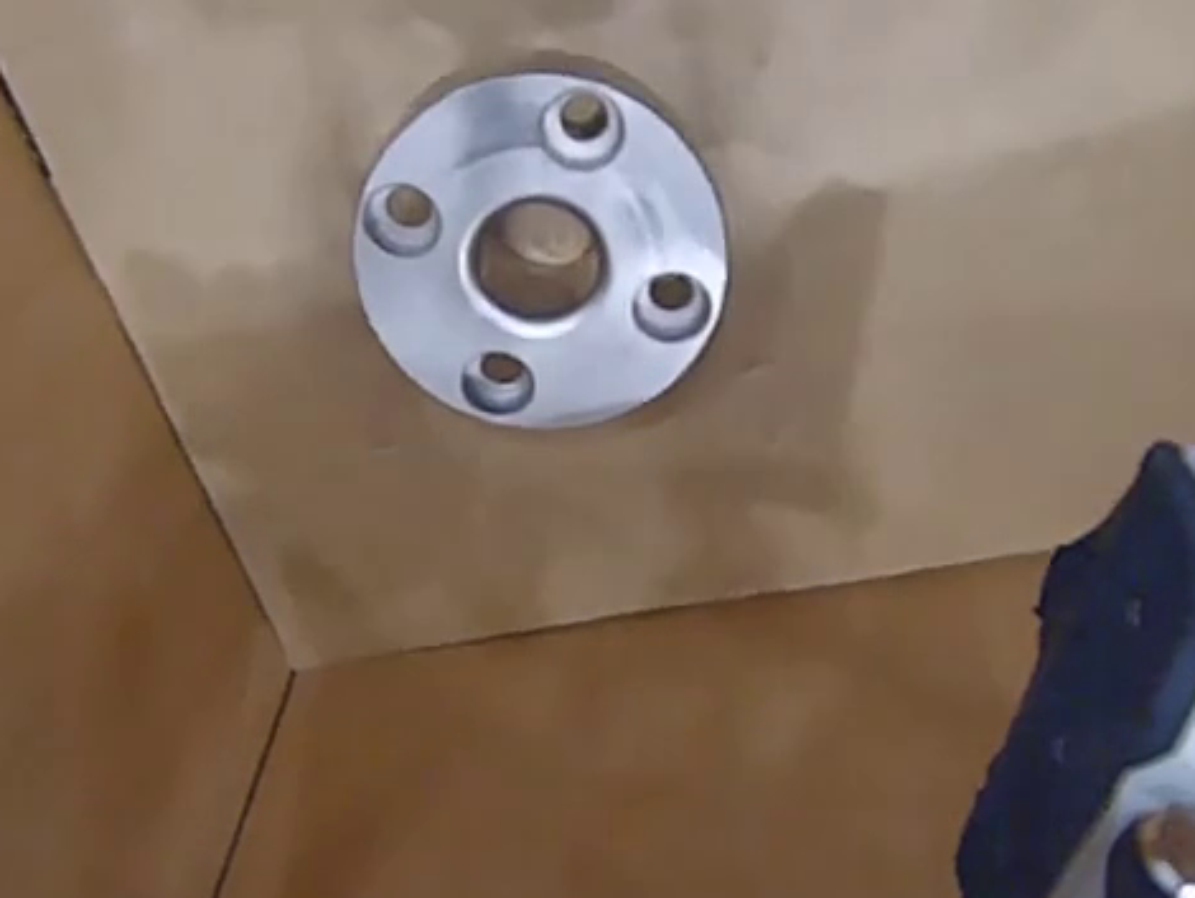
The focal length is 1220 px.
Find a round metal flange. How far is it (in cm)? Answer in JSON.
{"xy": [545, 240], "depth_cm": 18.5}
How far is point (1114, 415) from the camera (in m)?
0.207
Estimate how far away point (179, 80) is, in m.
0.194
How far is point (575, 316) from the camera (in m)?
0.183
